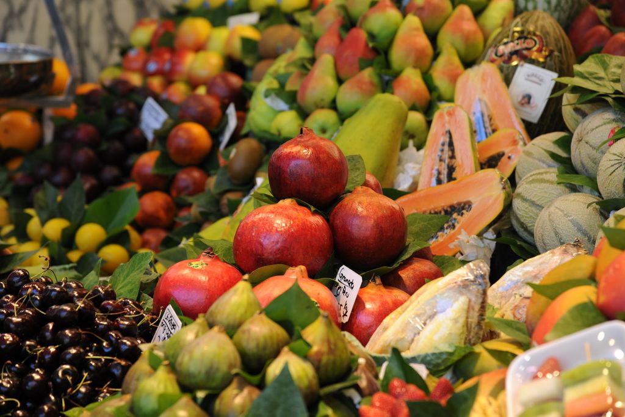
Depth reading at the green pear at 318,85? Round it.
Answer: approx. 1.6 meters
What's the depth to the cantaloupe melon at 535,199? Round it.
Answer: approx. 1.2 meters
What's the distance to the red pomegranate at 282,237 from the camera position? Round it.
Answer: approx. 1.0 meters
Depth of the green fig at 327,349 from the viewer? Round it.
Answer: approx. 0.8 meters
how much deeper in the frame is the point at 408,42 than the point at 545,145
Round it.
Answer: approx. 0.3 meters
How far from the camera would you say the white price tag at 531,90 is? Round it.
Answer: approx. 1.4 meters
